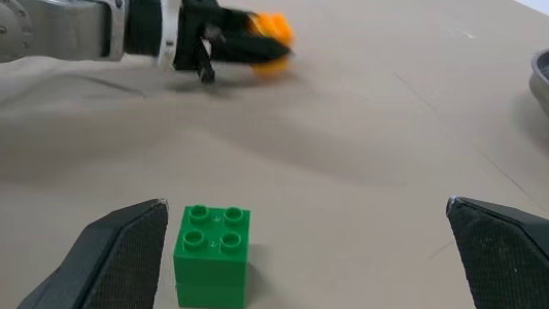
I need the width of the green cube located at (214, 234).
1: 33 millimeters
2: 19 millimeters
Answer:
1: 33 millimeters
